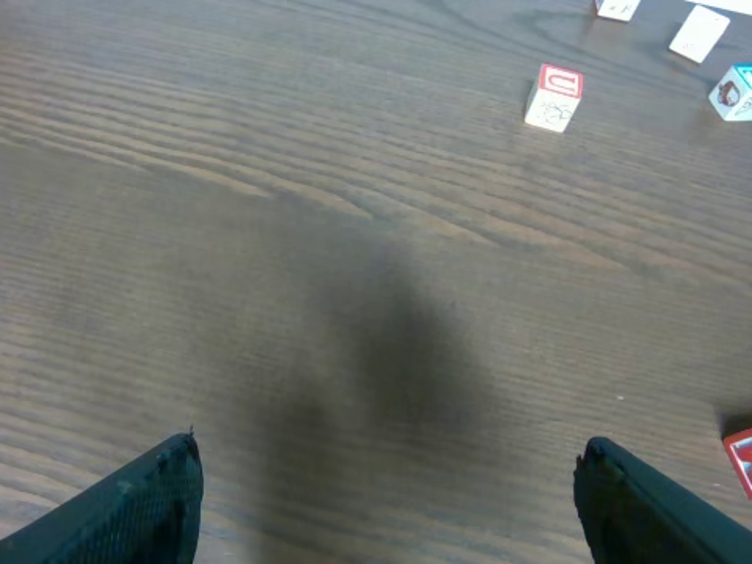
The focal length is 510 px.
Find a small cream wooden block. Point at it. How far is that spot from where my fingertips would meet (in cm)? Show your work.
Where the fingertips would meet: at (385, 462), depth ~ 9.5 cm
Small cream wooden block: at (555, 96), depth ~ 34.5 cm
Forward = object depth - fingertip depth = 34.5 - 9.5 = 25.0 cm
Right of the fingertips ~ 11.3 cm
Down from the fingertips ~ -16.0 cm
Total distance = sqrt(forward**2 + right**2 + down**2) = sqrt(25.0**2 + 11.3**2 + (-16.0)**2) = 31.8 cm
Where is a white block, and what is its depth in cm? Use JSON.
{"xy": [748, 88], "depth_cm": 37.8}
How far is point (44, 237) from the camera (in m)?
0.269
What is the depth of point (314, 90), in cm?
35.5
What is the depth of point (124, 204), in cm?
28.7
